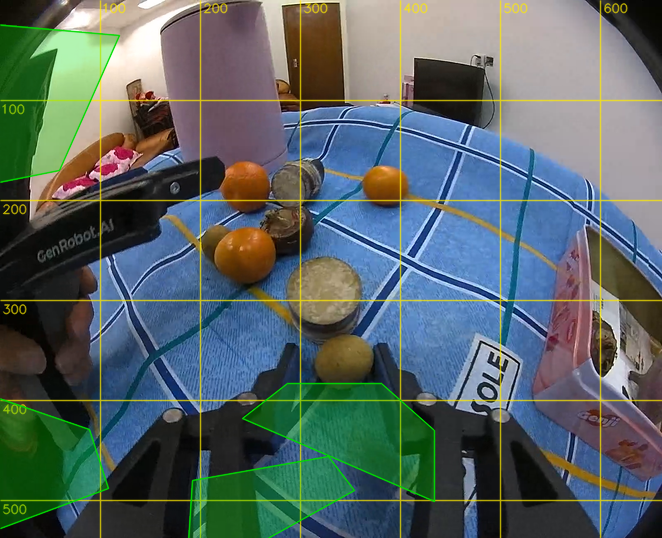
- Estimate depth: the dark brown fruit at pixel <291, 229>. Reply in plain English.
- 16.8 cm from the camera.
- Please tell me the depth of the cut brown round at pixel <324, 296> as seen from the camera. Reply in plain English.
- Approximately 11.6 cm.
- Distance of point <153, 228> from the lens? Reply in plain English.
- Roughly 6.7 cm.
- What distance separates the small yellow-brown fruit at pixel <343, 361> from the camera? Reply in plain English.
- Roughly 10.7 cm.
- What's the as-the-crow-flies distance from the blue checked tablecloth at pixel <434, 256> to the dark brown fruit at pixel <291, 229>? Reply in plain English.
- Somewhere around 10.3 cm.
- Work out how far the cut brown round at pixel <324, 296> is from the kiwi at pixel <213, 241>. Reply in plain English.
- About 10.4 cm.
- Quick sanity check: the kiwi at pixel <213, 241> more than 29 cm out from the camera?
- No
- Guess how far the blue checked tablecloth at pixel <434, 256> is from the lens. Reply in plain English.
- The camera is 17.2 cm from the blue checked tablecloth at pixel <434, 256>.
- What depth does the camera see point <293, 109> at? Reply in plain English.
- It's roughly 264.1 cm from the lens.
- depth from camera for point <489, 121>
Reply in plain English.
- Close to 113.7 cm.
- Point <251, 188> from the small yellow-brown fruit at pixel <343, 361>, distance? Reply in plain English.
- About 16.6 cm.
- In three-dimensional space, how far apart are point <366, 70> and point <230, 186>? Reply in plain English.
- That's roughly 361.1 cm.
